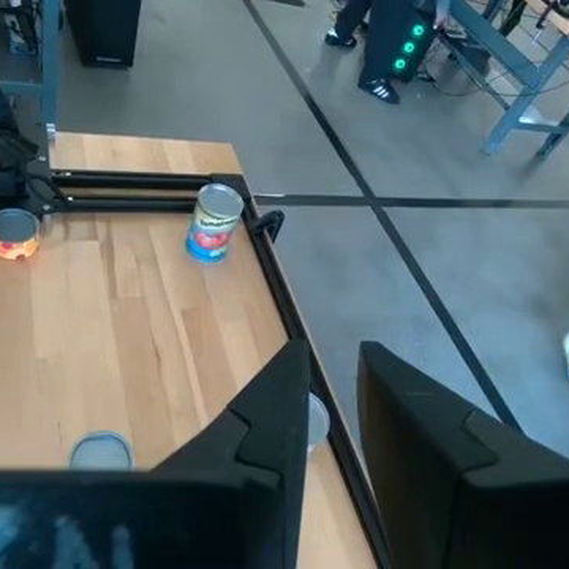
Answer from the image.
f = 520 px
Input: What would you say the width of the can at pixel <220, 203> is? Report lengths in cm. Answer in JSON.
Output: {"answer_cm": 6.2}
Input: Estimate how far from the lens the can at pixel <220, 203> is. Report lengths in cm. Answer in JSON.
Output: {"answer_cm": 74.7}
Input: I'm curious how long the can at pixel <220, 203> is. Report lengths in cm. Answer in JSON.
Output: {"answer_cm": 11.7}
